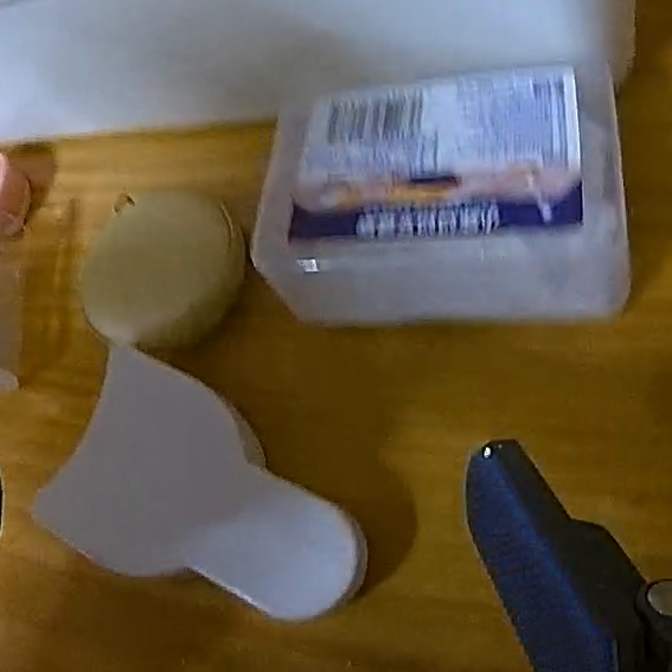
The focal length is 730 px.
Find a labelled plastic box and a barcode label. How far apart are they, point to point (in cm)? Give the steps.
Labelled plastic box: at (472, 193), depth ~ 15.6 cm
Barcode label: at (386, 119), depth ~ 17.7 cm
Difference in the image plane ~ 2.5 cm
Depth difference = 17.7 - 15.6 = 2.1 cm
Total distance = sqrt(difference in the image plane**2 + depth difference**2) = sqrt(2.5**2 + 2.1**2) = 3.3 cm
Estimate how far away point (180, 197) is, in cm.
22.3
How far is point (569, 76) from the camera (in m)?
0.158
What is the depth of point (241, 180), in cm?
23.5
